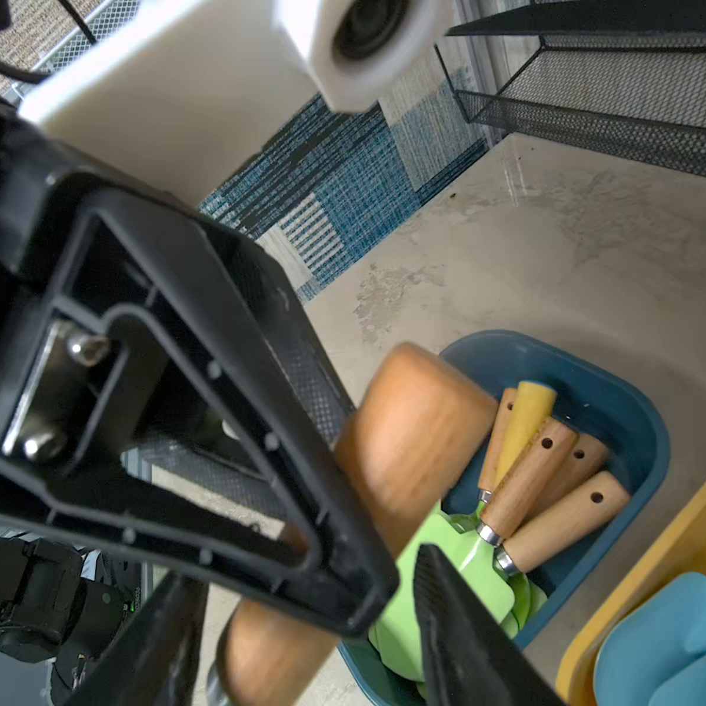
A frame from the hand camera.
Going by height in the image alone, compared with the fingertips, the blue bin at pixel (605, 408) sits higher.
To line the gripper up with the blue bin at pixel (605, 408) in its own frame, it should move 20.4 centimeters to the right and 7.0 centimeters down.
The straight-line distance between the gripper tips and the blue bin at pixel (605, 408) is 27.4 centimeters.
